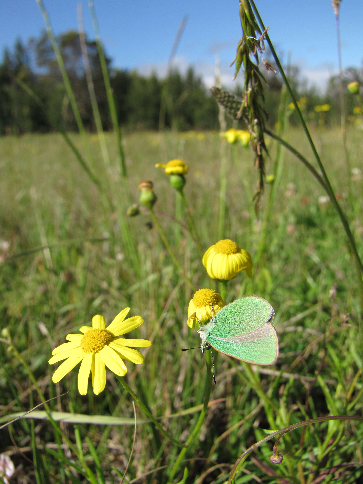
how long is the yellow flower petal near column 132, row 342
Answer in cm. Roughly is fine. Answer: 1 centimeter
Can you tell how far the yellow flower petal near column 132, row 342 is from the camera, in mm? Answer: 94 millimeters
